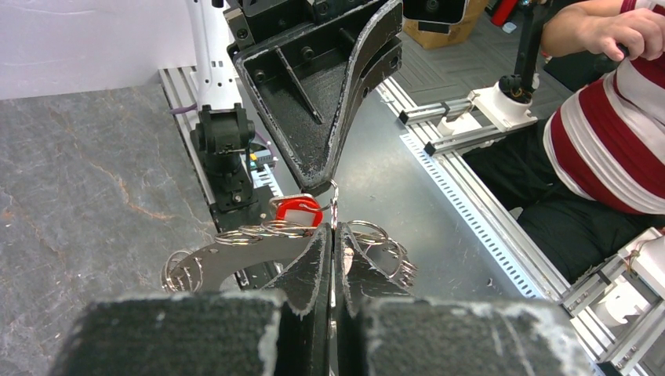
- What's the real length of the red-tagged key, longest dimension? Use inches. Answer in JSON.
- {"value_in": 0.8}
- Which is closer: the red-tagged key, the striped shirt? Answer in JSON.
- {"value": "red-tagged key"}
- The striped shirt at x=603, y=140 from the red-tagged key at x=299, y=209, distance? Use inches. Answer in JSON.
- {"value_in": 34.2}
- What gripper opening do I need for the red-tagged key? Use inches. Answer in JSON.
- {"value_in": 0.5}
